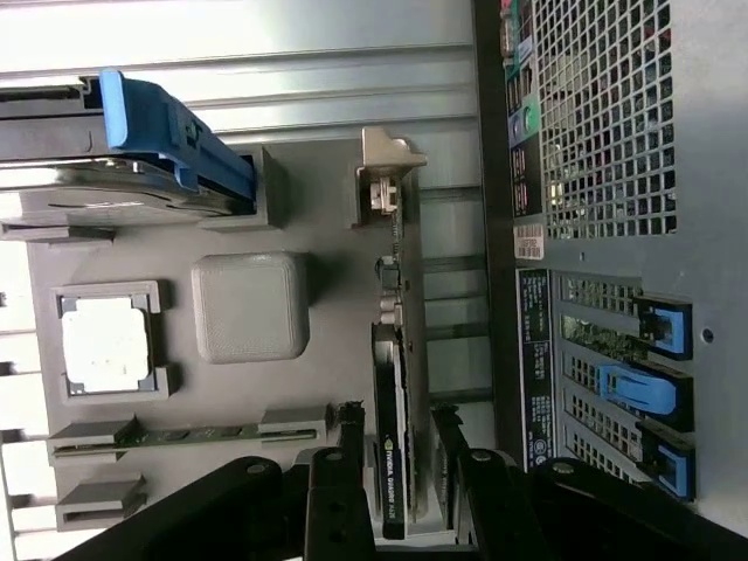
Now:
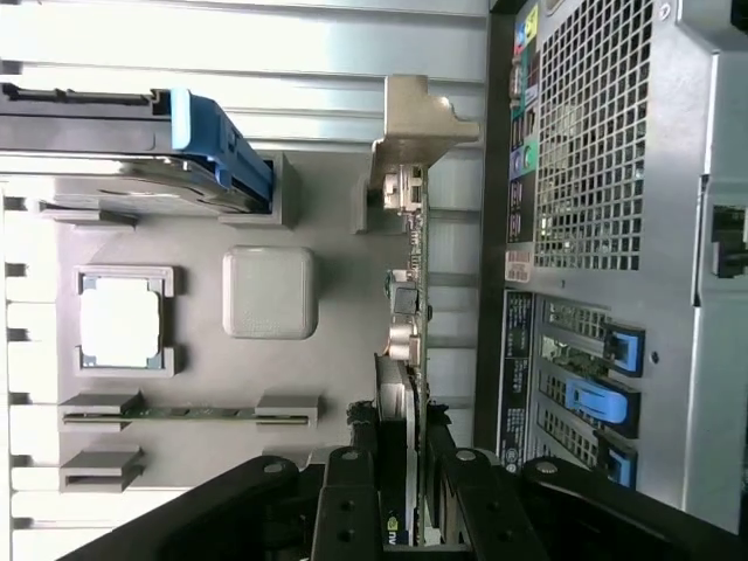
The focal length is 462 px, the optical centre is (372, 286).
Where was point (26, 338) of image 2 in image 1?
[12, 371]
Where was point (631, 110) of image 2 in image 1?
[651, 48]
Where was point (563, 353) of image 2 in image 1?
[587, 332]
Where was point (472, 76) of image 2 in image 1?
[458, 39]
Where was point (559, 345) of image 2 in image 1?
[581, 323]
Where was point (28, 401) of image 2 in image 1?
[21, 437]
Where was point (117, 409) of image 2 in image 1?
[111, 438]
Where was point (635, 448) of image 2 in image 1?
[690, 442]
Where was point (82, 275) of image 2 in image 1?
[60, 297]
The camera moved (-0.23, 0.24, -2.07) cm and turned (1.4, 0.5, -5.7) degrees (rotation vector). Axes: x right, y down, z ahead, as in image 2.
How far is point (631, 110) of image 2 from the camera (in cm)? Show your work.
Same point in image 1: (651, 48)
Lens distortion: small
With the camera's turn undone = (651, 48) rotated by (-1.4, -0.5, 5.7) degrees = (664, 91)
Parallax in x = 664 - 631 = 33 px
Pixels from centre = 664 - 372 = 292 px
Depth = (focal length * move right - pixels from centre * move ahead) / parallax = (462 * (-0.23) - 292 * (-2.07)) / 33 = (-106.26 - (-604.44)) / 33 = 498.18 / 33 = 15.1 cm
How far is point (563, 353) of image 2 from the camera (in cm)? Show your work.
Same point in image 1: (587, 332)
Lens distortion: small
With the camera's turn undone = (587, 332) rotated by (-1.4, -0.5, 5.7) degrees = (577, 364)
Parallax in x = 577 - 563 = 14 px
Pixels from centre = 577 - 372 = 205 px
Depth = (focal length * move right - pixels from centre * move ahead) / parallax = (462 * (-0.23) - 205 * (-2.07)) / 14 = (-106.26 - (-424.35)) / 14 = 318.09 / 14 = 22.7 cm
